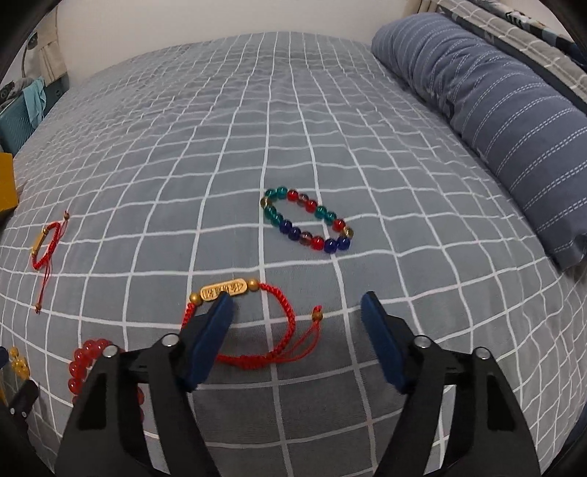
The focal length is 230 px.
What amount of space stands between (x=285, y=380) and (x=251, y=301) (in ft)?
0.166

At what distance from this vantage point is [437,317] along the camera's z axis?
5.04 inches

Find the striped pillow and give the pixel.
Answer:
(495,110)

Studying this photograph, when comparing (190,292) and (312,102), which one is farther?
(312,102)

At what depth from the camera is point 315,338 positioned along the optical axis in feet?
0.395

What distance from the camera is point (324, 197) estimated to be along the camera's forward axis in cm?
18.9

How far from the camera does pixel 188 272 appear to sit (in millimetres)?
136

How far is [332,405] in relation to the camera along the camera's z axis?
0.098 metres

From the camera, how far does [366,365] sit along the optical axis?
0.366 feet

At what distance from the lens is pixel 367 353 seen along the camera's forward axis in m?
0.116

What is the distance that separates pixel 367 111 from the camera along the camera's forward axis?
0.328 metres

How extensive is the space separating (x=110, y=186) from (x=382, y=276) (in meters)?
0.283

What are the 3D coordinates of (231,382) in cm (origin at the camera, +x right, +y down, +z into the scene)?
(-3.7, 7.7, 10.0)

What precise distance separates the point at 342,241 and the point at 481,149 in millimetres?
340

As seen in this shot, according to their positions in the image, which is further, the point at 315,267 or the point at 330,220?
the point at 330,220

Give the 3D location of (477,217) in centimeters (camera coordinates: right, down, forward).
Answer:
(19.2, -2.4, 18.7)

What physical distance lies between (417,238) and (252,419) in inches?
6.76

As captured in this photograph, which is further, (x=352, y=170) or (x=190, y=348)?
(x=352, y=170)
